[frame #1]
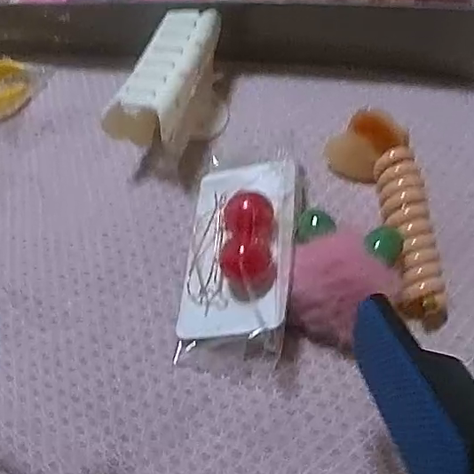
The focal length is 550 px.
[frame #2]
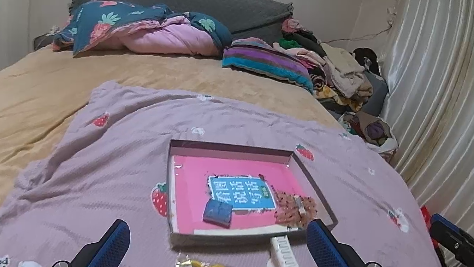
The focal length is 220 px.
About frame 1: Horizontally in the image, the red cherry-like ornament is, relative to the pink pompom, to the left.
